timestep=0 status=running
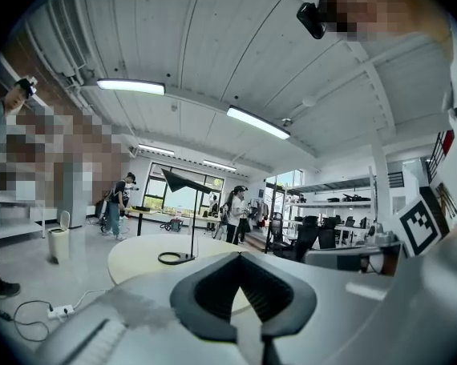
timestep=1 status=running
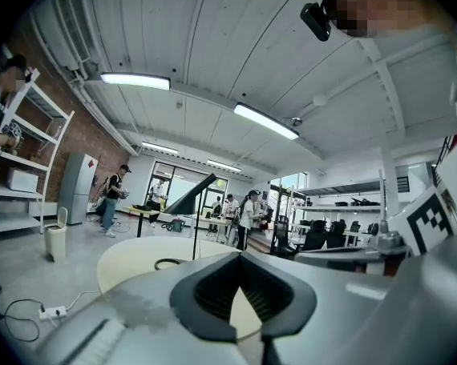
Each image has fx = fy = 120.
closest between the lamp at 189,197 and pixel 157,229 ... the lamp at 189,197
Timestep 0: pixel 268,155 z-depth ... 11 feet
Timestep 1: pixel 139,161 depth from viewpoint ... 14 feet
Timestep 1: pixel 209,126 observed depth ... 8 feet
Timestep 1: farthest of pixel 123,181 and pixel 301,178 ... pixel 301,178
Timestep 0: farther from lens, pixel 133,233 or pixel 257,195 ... pixel 257,195
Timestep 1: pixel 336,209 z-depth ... 5 feet
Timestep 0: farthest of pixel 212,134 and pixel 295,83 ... pixel 212,134
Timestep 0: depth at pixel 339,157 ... 6 feet
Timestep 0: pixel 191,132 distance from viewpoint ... 9 feet
